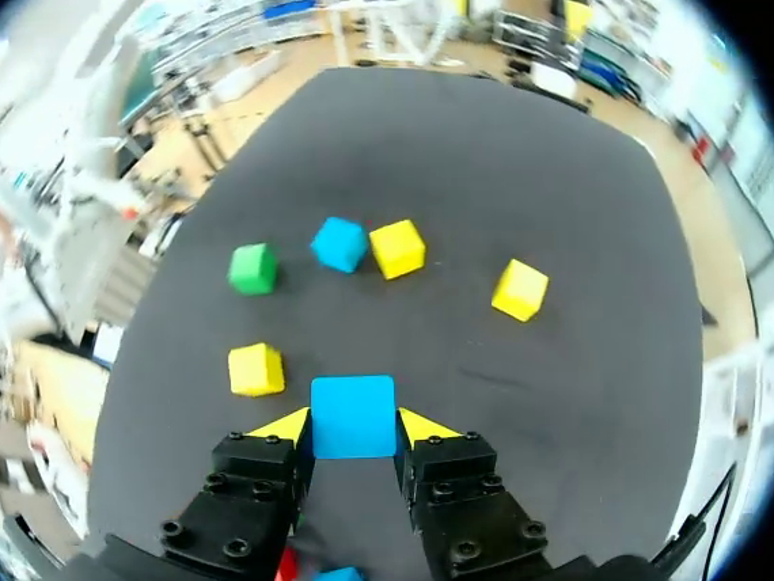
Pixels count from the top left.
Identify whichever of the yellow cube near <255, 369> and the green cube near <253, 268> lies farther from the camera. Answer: The green cube, it's more distant.
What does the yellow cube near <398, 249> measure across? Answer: Just about 37 mm.
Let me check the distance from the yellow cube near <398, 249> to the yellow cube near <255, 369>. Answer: They're about 134 mm apart.
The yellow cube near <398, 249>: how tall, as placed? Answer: It's 30 mm tall.
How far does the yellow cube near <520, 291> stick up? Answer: It's 30 mm tall.
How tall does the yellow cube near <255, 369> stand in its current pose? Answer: Its top is 31 mm up.
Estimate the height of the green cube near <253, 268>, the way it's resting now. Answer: It's 30 mm tall.
